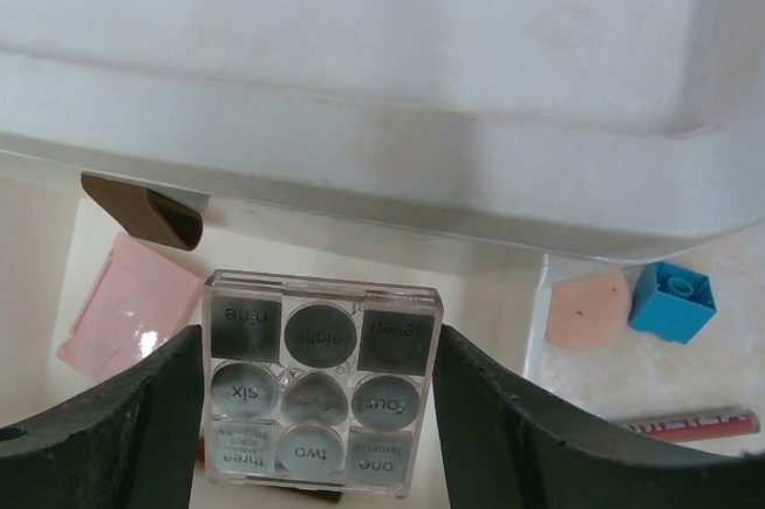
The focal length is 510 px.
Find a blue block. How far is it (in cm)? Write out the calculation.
Location: (671, 300)
Edge pixels: (662, 338), (685, 268)
Size in pixels = sqrt((685 - 662)**2 + (338 - 268)**2) = 74 px
Physical size ~ 4.3 cm
Depth = focal length * physical size / size in pixels = 510 * 4.3 / 74 = 29.6 cm
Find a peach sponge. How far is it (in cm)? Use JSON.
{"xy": [587, 311], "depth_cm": 29.4}
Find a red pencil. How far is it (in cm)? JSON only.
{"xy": [689, 424], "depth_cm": 28.2}
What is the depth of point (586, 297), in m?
0.29
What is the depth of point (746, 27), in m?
0.07
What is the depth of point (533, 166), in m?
0.08
